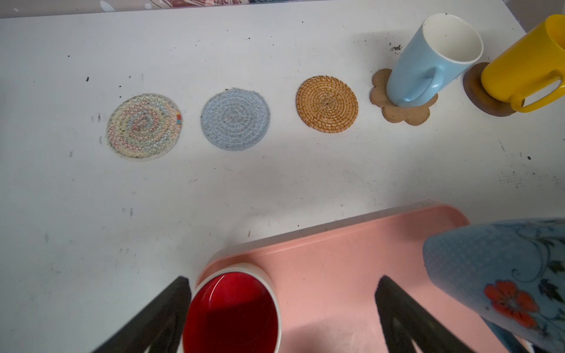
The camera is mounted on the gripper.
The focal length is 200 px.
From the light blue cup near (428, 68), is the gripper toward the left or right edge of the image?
Left.
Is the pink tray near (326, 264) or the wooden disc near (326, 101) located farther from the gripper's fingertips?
The wooden disc.
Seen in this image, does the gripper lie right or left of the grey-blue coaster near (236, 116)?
Right.
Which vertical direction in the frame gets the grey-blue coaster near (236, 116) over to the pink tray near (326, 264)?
Down.
